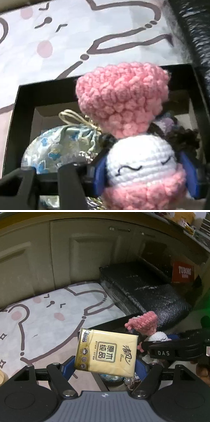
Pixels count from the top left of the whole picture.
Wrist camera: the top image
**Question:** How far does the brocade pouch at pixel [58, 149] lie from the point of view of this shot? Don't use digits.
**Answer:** Two hundred thirty-five millimetres

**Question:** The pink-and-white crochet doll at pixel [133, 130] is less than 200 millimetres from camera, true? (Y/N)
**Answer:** Y

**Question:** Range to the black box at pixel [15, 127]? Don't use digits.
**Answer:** Two hundred thirty-seven millimetres

